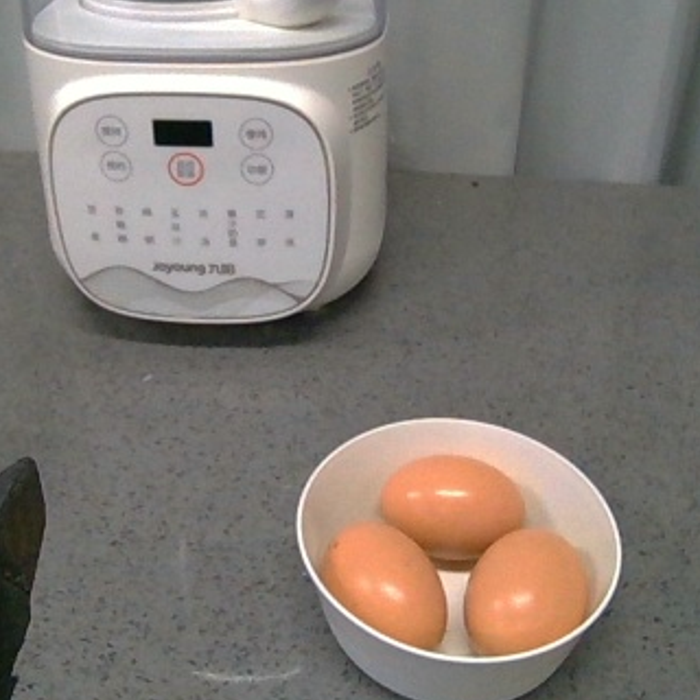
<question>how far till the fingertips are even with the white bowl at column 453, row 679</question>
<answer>About 11.0 centimetres.</answer>
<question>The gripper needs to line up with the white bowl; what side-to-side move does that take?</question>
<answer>3.9 centimetres right, roughly.</answer>
